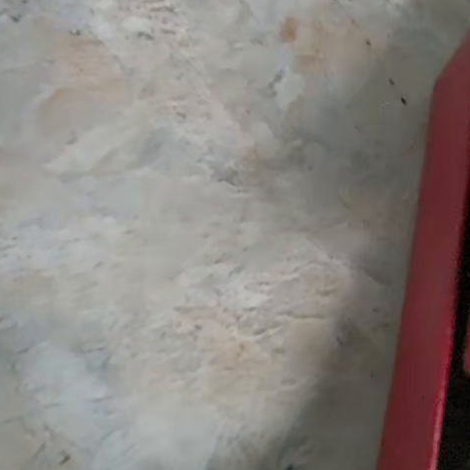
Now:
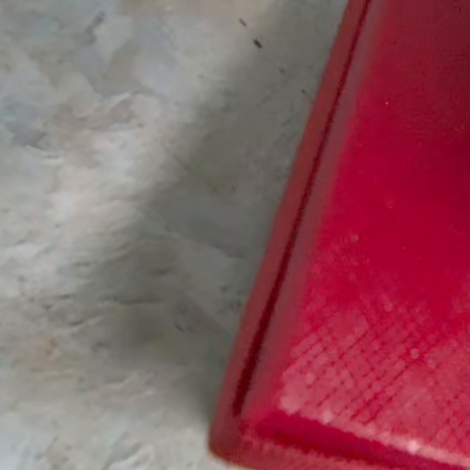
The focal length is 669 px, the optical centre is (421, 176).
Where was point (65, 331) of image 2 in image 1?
[251, 338]
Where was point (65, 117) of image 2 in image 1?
[252, 158]
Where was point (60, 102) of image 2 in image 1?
[248, 146]
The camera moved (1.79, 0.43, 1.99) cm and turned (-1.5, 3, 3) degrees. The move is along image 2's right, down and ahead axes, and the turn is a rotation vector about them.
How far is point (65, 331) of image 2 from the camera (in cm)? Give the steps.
In image 1: (251, 338)
Lens distortion: small, but non-square pixels can throw off triangulation
Estimated depth ≈ 10.1 cm
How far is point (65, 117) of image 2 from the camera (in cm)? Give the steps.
In image 1: (252, 158)
Lens distortion: small
Corrected for the turn = (252, 158) rotated by (1.5, -3, -3) degrees = (213, 150)
Parallax in x = 213 - 65 = 148 px
Pixels from centre = 213 - 421 = -208 px
Depth = (focal length × move right - pixels from centre × move ahead) / parallax = (669 × 1.79 - (-208) × 1.99) / 148 = (1197.51 - (-413.92)) / 148 = 1611.43 / 148 = 10.9 cm
